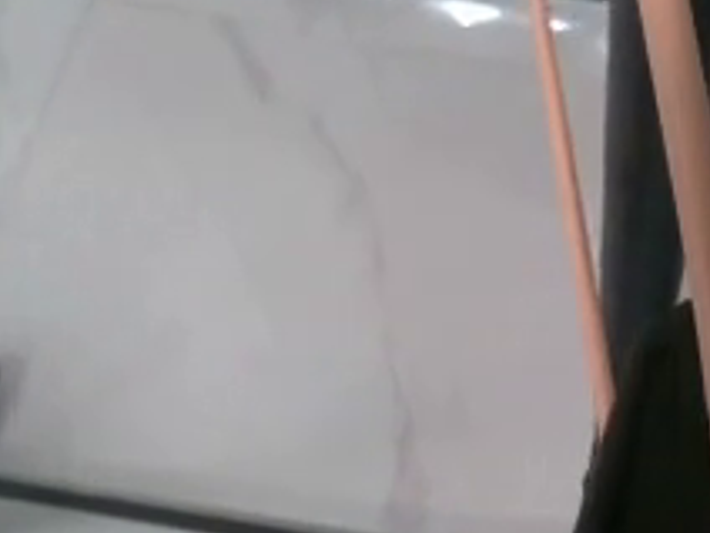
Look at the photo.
the depth at the spot at pixel <128, 326>? Answer in m. Leave out the unit.

1.27

I'm checking: the spot at pixel <236, 222> further than 0.64 metres from the camera? (yes/no)

yes

Camera-to-spot at pixel <212, 283> range? Answer in m. Leave out the unit.

1.28

